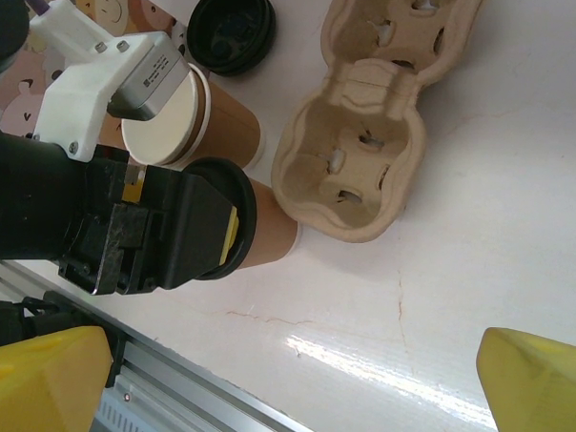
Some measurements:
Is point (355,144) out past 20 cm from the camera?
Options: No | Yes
Yes
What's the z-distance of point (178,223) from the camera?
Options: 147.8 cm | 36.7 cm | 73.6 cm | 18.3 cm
18.3 cm
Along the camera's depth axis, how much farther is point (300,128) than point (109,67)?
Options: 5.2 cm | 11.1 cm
11.1 cm
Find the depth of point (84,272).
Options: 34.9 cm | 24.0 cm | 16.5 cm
16.5 cm
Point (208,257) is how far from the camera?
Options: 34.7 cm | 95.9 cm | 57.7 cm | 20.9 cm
20.9 cm
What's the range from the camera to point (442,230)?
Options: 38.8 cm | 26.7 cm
26.7 cm
